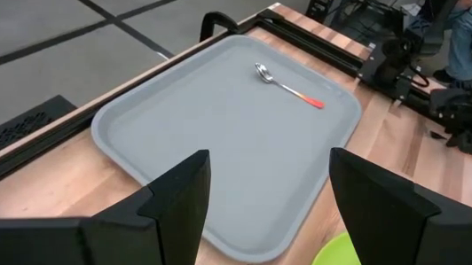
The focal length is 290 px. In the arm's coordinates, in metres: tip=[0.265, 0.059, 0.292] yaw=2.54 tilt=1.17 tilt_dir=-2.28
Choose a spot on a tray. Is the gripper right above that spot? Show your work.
Tray: at (178, 118)
Spot straight below the gripper: below the picture
Error right in the picture: about -0.056 m
Error up in the picture: about 0.305 m
Picture right, in the arm's axes = (cos(yaw), sin(yaw)) = (cos(2.54), sin(2.54)) = (-0.824, 0.566)
Picture up, in the arm's axes = (-sin(yaw), cos(yaw)) = (-0.566, -0.824)
Move = error right * picture right + error up * picture up = -0.056 * (-0.824, 0.566) + 0.305 * (-0.566, -0.824) = (-0.126, -0.283) m
Target = tip + move = (0.265, 0.059) + (-0.126, -0.283) = (0.139, -0.224) m
Length of the move = sqrt((-0.126)^2 + (-0.283)^2) = 0.310 m
Lined up (within 0.02 m)? 0.310 >= 0.02, so no
